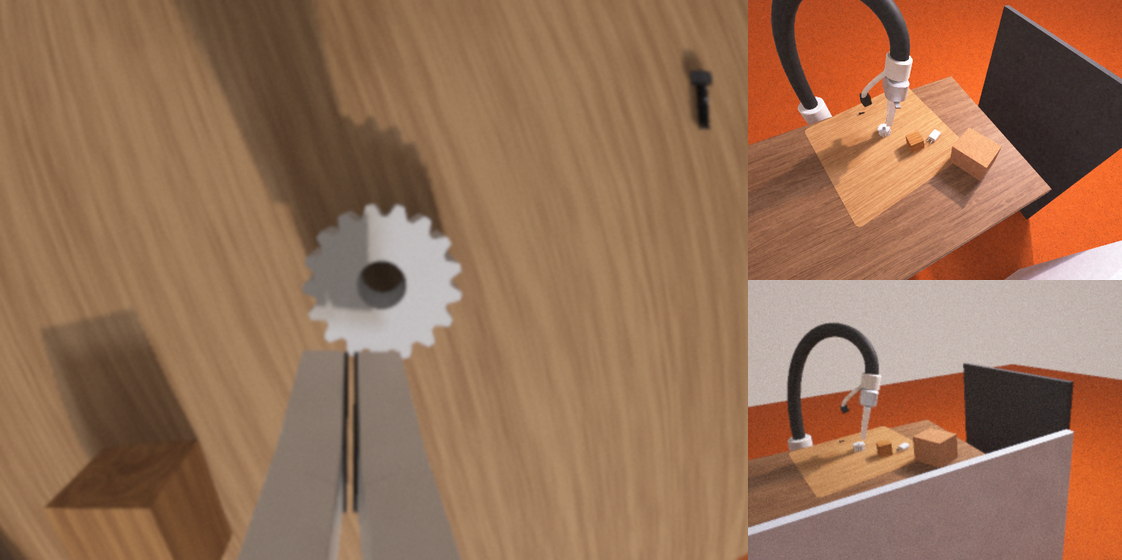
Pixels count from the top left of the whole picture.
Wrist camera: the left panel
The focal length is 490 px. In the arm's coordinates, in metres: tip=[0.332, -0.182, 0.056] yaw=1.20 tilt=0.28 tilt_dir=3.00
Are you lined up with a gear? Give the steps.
Gear: at (381, 314)
Where the gripper would land: (361, 331)
Gap right in the picture ~ 0.006 m
Gap up in the picture ~ 0.012 m
Picture right, in the arm's axes = (cos(yaw), sin(yaw)) = (cos(1.20), sin(1.20)) = (0.362, 0.932)
Picture up, in the arm's axes = (-sin(yaw), cos(yaw)) = (-0.932, 0.362)
Move = gap right * picture right + gap up * picture up = 0.006 * (0.362, 0.932) + 0.012 * (-0.932, 0.362) = (-0.009, 0.010) m
Goal = tip + move = (0.332, -0.182) + (-0.009, 0.010) = (0.323, -0.172) m
Distance to move = sqrt((-0.009)**2 + 0.010**2) = 0.013 m
Lined up (within 0.02 m)? 0.013 < 0.02, so yes
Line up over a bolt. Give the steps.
Bolt: at (702, 97)
Where the gripper would land: (361, 331)
Gap right in the picture ~ 0.112 m
Gap up in the picture ~ 0.087 m
Picture right, in the arm's axes = (cos(yaw), sin(yaw)) = (cos(1.20), sin(1.20)) = (0.362, 0.932)
Picture up, in the arm's axes = (-sin(yaw), cos(yaw)) = (-0.932, 0.362)
Move = gap right * picture right + gap up * picture up = 0.112 * (0.362, 0.932) + 0.087 * (-0.932, 0.362) = (-0.041, 0.136) m
Goal = tip + move = (0.332, -0.182) + (-0.041, 0.136) = (0.291, -0.046) m
Distance to move = sqrt((-0.041)**2 + 0.136**2) = 0.142 m
Lined up before moving (within 0.02 m)? 0.142 >= 0.02, so no
